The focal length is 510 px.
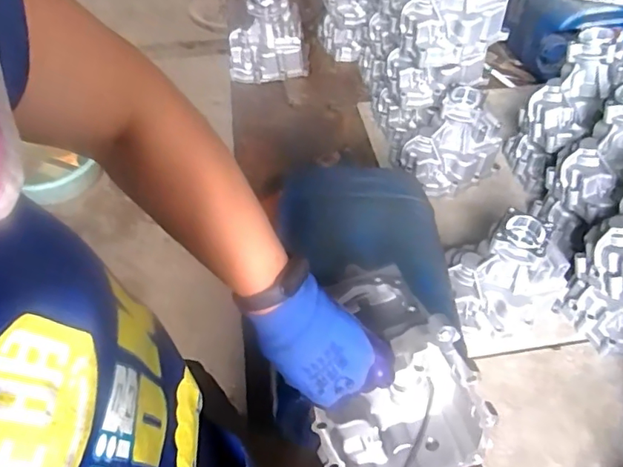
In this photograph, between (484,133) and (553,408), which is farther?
(484,133)

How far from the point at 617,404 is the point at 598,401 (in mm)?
30

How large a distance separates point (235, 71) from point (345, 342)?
124.5 centimetres

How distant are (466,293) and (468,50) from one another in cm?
58.0

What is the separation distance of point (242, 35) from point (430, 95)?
607 mm

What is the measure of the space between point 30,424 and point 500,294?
902 millimetres

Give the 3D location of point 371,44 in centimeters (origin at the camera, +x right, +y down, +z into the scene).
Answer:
(16.8, -52.6, 143.5)

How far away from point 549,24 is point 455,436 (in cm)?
127.2

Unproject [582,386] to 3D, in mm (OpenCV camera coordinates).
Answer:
(488, 276, 924)

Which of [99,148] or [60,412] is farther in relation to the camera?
[99,148]

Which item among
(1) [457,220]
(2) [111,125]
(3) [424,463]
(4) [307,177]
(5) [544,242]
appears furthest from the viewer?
(1) [457,220]

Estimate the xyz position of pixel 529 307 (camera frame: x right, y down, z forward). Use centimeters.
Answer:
(40.9, 13.9, 96.5)

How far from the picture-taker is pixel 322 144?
4.465 feet

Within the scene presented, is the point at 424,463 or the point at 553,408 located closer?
the point at 424,463

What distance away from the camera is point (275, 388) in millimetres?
739

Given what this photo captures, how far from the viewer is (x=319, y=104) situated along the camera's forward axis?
1458 mm

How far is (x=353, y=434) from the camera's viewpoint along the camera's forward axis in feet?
1.95

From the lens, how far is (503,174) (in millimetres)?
1265

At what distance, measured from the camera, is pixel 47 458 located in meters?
0.16

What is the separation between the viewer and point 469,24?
3.689 feet

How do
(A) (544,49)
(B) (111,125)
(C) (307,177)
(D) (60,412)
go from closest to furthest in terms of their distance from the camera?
(D) (60,412)
(B) (111,125)
(C) (307,177)
(A) (544,49)

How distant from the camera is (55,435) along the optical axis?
0.17 meters

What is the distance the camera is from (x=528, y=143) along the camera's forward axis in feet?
4.04
